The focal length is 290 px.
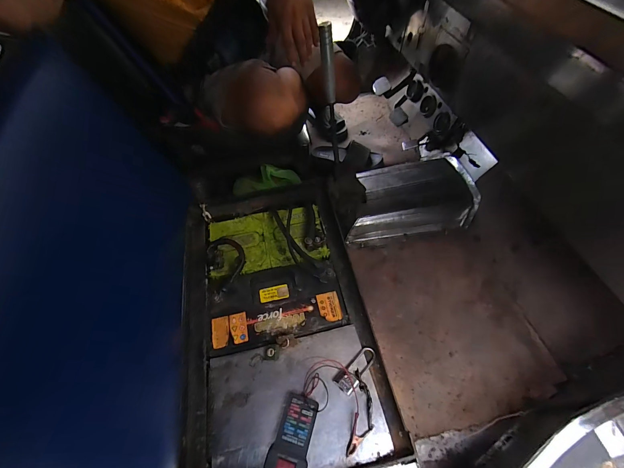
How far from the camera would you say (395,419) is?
1.721 feet

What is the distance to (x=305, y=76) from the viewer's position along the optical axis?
0.832m

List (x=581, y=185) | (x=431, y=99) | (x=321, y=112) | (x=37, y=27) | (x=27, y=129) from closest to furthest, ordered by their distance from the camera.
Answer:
1. (x=27, y=129)
2. (x=37, y=27)
3. (x=581, y=185)
4. (x=431, y=99)
5. (x=321, y=112)

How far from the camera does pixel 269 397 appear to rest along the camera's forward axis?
0.545 meters

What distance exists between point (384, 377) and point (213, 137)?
798 mm

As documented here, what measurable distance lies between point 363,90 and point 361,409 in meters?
1.272

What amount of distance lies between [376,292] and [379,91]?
2.552 feet

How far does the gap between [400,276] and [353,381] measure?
0.409 metres

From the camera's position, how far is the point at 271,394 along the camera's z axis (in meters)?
0.547

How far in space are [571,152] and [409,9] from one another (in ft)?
1.831

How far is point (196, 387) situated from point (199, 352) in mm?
64

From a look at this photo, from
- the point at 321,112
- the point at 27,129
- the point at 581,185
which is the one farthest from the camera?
the point at 321,112

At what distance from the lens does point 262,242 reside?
73.1 cm

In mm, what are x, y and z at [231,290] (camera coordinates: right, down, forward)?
(-180, 127, 651)

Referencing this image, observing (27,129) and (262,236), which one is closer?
(27,129)

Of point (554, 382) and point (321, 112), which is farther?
point (321, 112)

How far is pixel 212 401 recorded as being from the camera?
547 millimetres

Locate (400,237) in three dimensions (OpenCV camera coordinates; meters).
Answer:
(0.289, 0.010, 0.947)

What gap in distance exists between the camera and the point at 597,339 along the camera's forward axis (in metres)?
0.630

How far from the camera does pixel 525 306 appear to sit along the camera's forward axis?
31.55 inches

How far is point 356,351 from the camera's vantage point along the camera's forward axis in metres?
0.588

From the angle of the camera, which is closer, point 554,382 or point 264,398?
point 264,398

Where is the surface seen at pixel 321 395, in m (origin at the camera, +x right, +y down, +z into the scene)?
(0.018, 0.301, 0.538)
